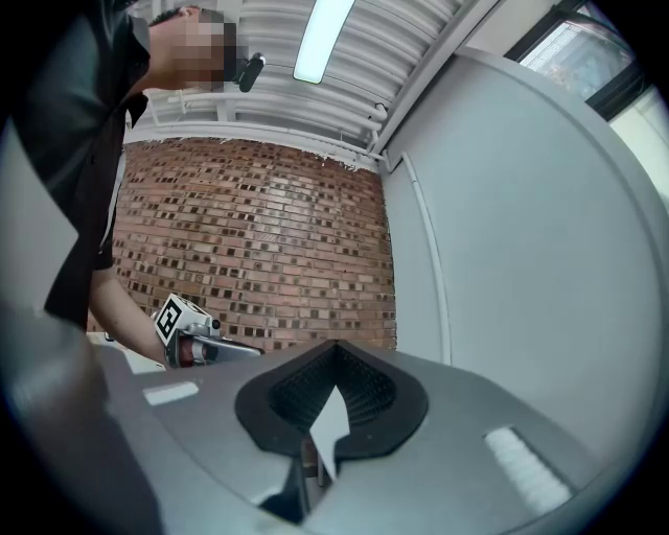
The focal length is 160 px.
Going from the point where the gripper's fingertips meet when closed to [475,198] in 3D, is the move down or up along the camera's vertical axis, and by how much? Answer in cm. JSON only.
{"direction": "up", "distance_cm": 36.2}

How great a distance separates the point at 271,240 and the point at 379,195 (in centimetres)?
100.8

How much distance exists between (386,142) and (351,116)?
44.7 cm

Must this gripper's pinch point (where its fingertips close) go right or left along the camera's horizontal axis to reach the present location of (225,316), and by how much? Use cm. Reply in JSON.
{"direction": "left", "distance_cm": 57.7}

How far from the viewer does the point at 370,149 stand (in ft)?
4.074

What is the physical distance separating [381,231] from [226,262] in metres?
1.079

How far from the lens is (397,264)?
1094 millimetres

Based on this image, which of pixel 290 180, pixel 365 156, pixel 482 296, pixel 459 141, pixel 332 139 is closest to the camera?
pixel 482 296

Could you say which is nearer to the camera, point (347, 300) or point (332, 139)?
point (347, 300)

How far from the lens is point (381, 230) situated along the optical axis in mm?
1205

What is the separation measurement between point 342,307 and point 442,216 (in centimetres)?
77.6

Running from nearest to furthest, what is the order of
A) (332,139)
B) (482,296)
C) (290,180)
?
(482,296) → (290,180) → (332,139)

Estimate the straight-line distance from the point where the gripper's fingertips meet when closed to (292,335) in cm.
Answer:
79.0

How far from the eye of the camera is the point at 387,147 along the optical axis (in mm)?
1361

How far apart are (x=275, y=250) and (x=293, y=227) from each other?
191 mm

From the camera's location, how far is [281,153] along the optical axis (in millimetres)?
1129

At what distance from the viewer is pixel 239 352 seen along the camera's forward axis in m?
0.171

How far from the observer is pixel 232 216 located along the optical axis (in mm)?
854

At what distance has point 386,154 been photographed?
4.436 ft

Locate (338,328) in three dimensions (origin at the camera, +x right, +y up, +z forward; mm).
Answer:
(0, -378, 875)

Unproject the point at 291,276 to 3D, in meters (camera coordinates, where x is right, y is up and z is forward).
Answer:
(-0.267, -0.074, 0.876)

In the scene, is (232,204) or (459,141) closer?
(459,141)

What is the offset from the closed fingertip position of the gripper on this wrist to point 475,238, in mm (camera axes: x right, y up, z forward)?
(625, 164, 472)

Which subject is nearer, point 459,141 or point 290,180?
point 459,141

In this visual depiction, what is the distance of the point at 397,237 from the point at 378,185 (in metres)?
0.604

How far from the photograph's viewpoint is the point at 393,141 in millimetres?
1266

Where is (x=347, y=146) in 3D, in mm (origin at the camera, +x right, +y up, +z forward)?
(84, 1039, 1220)
